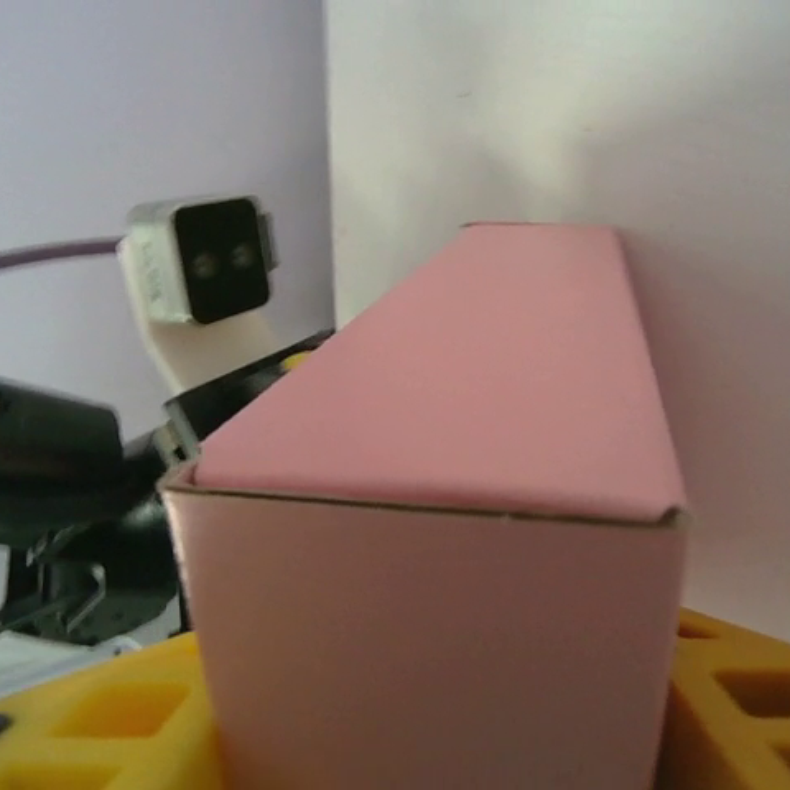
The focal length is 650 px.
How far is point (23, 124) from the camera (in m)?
0.464
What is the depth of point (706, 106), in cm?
13.8
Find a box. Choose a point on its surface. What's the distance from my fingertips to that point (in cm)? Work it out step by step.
Where the fingertips would meet: at (452, 638), depth ≈ 9.4 cm
Box: at (430, 539), depth ≈ 5.4 cm
Ahead = object depth - fingertip depth = 5.4 - 9.4 = -4.0 cm
Right of the fingertips ≈ -0.2 cm
Down from the fingertips ≈ -2.4 cm
Distance = sqrt(ahead^2 + right^2 + down^2) = sqrt((-4.0)^2 + (-0.2)^2 + (-2.4)^2) = 4.7 cm
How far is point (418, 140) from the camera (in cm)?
32.6
